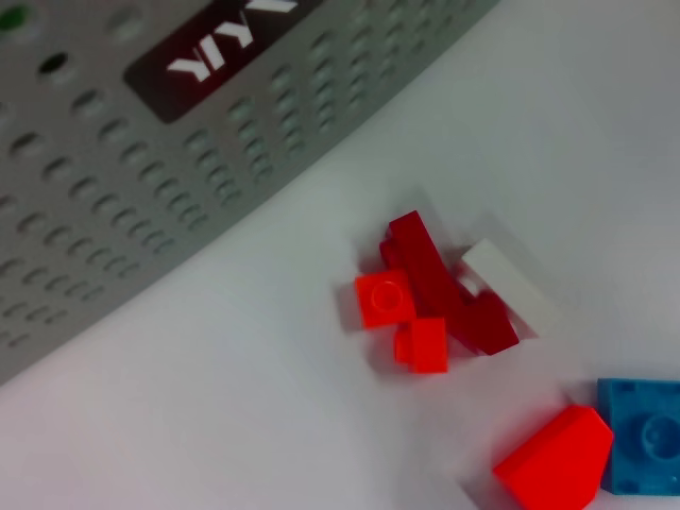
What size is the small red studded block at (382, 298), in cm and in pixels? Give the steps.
Actual size ≈ 1.5 cm
Endpoints: (359, 304), (410, 293)
Size in pixels = √((410 - 359)² + (304 - 293)²) = 52 px
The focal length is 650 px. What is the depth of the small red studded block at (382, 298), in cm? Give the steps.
Distance from the camera = focal length · actual size / size in pixels = 650 · 1.5 / 52 = 18.8 cm
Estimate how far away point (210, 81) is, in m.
0.11
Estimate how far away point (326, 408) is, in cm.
19.1
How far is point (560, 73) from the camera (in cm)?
20.6
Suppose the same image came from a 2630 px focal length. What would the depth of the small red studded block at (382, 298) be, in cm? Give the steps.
Distance from the camera = focal length · actual size / size in pixels = 2630 · 1.5 / 52 = 75.9 cm
